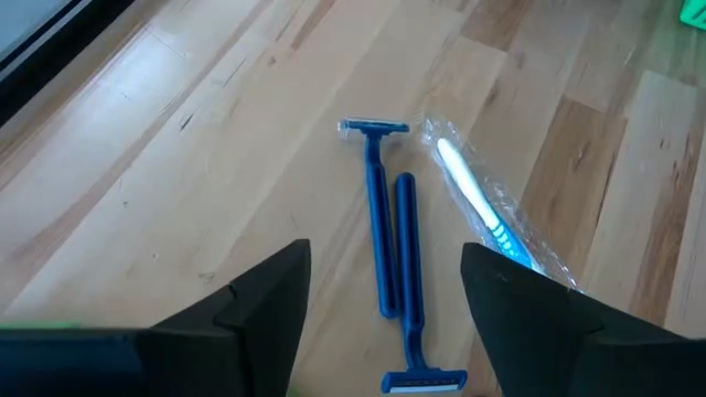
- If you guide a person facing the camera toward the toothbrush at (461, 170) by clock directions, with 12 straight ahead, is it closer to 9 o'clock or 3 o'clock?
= 9 o'clock
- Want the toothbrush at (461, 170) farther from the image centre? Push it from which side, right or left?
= left
